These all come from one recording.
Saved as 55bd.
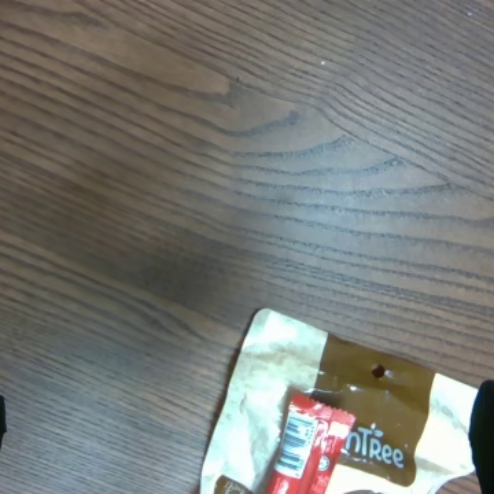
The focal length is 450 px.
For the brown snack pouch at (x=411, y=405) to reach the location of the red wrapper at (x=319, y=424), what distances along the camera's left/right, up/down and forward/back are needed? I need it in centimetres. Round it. 6 cm to the left, 0 cm down, 3 cm back
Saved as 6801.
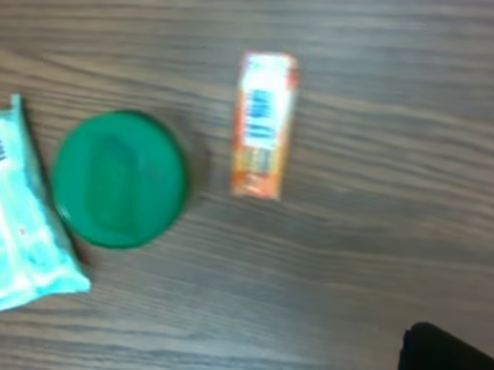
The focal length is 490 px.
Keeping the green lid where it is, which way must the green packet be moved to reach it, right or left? Right
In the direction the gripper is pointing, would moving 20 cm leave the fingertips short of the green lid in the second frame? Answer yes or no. No
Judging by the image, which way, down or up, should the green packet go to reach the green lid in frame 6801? Up
